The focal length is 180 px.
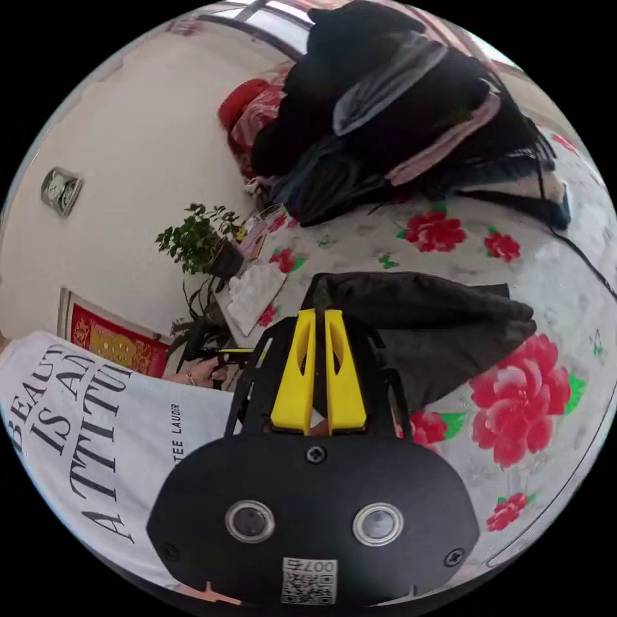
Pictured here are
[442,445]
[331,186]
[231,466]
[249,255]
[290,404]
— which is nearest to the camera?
[231,466]

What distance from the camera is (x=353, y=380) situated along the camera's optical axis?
0.071m

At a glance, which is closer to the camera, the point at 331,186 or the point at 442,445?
the point at 442,445

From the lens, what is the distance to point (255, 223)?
892mm

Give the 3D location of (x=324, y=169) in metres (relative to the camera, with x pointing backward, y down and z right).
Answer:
(-0.364, -0.363, 0.039)

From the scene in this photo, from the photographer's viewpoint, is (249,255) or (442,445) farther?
(249,255)

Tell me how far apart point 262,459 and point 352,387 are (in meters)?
0.043

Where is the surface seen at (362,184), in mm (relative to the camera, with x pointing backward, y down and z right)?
(-406, -355, 146)

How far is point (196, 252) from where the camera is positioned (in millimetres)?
681

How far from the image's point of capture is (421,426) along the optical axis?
0.659ft

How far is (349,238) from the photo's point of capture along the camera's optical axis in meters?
0.459

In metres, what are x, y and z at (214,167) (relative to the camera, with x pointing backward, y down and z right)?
(-0.826, -0.941, -0.606)

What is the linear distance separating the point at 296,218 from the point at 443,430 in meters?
0.674

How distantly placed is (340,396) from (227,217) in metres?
0.886

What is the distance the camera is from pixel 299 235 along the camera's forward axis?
2.058 ft

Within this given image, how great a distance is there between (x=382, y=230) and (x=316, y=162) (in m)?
0.241

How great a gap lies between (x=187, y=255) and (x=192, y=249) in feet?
0.117

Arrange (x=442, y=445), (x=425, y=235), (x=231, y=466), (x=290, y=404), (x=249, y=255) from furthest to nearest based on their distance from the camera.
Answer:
1. (x=249, y=255)
2. (x=425, y=235)
3. (x=442, y=445)
4. (x=290, y=404)
5. (x=231, y=466)

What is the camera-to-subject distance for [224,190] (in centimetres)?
94.2

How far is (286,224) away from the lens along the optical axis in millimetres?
731

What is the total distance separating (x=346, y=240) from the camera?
1.519 feet

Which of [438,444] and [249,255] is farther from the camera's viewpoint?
[249,255]

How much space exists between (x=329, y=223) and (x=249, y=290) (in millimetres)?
374
